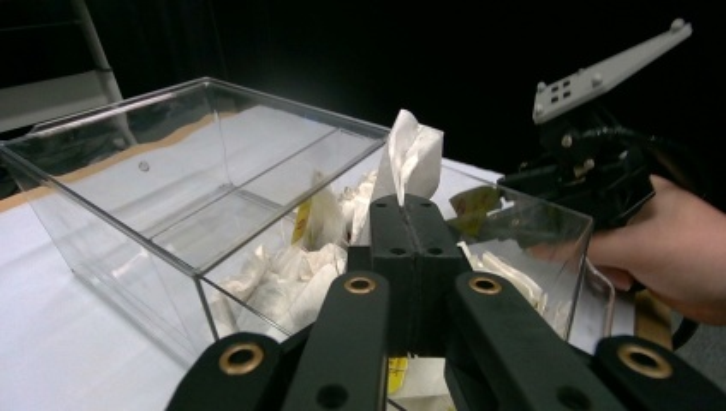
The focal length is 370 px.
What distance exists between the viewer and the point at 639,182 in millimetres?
278

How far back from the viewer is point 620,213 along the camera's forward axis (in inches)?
11.08

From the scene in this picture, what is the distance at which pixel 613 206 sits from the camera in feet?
0.922

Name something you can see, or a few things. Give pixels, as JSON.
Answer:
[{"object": "white tea bag", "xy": [411, 158]}]
